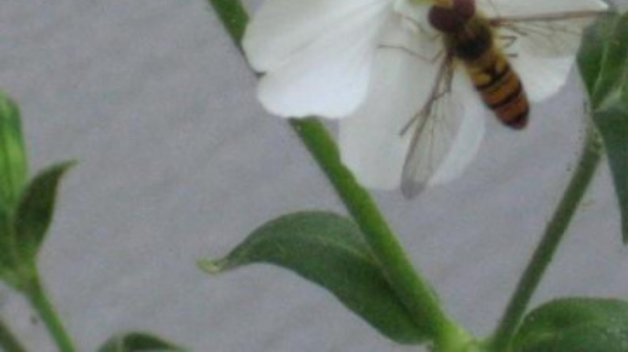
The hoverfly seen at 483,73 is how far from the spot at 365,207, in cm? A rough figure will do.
2 cm
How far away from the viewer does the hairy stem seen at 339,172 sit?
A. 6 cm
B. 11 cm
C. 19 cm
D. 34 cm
C. 19 cm
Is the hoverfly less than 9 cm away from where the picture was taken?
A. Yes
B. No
B. No
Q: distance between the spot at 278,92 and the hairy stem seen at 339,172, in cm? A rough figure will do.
3 cm
